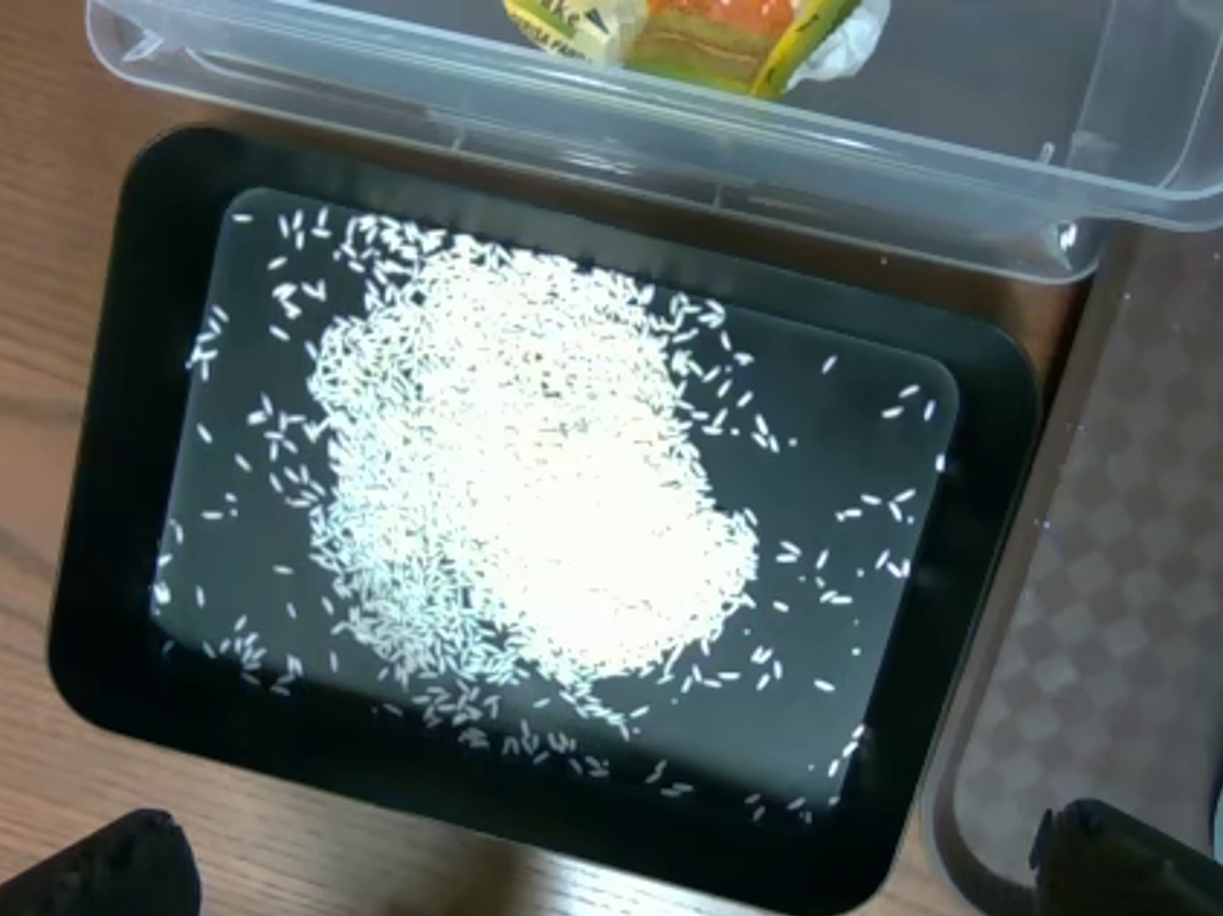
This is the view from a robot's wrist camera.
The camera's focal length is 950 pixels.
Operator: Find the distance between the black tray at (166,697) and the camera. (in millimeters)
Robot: It's about 325 mm away.
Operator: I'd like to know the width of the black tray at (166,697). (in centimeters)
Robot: I'd say 19.7 cm.
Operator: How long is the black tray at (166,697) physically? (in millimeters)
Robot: around 283 mm
